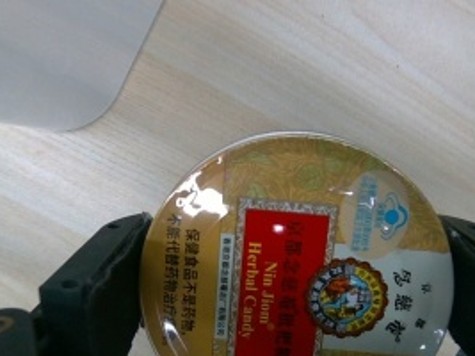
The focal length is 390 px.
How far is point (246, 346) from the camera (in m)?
0.07
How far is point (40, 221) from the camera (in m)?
0.16
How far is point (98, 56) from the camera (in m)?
0.15
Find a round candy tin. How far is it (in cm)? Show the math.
Position in the image: (296, 266)
Endpoints: (141, 279), (452, 279)
Size in pixels = 452 - 141 = 311 px
Actual size ≈ 5.7 cm
Depth = focal length × actual size / size in pixels = 390 × 5.7 / 311 = 7.1 cm
